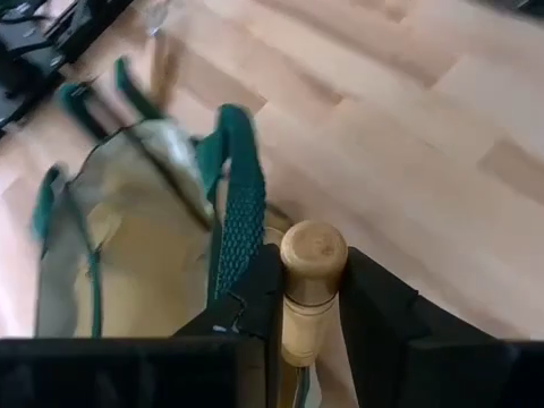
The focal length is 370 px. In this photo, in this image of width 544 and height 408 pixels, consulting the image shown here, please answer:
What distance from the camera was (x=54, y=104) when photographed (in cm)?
51.3

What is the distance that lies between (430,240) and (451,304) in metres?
0.05

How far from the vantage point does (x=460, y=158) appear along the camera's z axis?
0.935 ft

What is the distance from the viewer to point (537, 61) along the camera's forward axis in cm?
29.0

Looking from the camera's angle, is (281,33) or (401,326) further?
(281,33)

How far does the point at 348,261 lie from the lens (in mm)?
91

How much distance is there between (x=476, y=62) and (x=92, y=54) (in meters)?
0.49

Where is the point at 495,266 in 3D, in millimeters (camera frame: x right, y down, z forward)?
(155, 44, 249)

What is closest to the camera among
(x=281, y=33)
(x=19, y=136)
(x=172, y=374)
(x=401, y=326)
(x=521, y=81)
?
(x=172, y=374)

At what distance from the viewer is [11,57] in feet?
1.60

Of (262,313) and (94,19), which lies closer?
(262,313)

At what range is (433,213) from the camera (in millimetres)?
277

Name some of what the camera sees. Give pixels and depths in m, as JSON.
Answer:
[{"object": "smooth wooden tool handle", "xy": [309, 285], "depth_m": 0.090}]

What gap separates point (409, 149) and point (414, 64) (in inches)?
3.43

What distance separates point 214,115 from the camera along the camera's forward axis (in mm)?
396

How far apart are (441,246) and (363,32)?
8.96 inches

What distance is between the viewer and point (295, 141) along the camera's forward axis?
0.35 meters

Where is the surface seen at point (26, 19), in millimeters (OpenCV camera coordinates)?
(-360, -270, 542)
